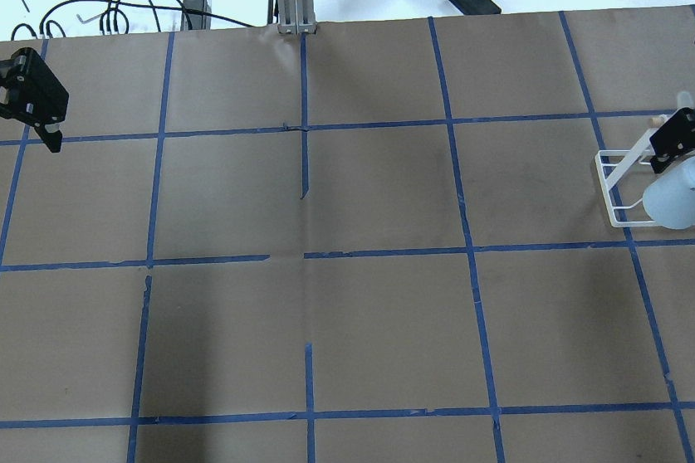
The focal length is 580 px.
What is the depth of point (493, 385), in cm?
79.1
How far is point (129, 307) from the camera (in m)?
0.867
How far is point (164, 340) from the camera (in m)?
0.840
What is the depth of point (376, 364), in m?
0.808
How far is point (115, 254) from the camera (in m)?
0.903
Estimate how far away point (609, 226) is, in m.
0.871
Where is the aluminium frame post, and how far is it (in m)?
(296, 3), 1.002 m
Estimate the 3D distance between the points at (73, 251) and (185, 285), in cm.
19.2
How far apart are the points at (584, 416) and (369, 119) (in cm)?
56.0
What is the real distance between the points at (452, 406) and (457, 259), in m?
0.219
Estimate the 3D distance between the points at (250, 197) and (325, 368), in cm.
30.7
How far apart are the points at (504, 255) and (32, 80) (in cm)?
67.8
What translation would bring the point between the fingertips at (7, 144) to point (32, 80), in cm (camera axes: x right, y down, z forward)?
6.3, -3.0, -9.0
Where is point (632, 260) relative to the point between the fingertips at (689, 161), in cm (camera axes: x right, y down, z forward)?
0.1, 12.5, 12.6
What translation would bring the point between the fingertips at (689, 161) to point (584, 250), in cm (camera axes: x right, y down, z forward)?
-6.5, 10.8, 13.3
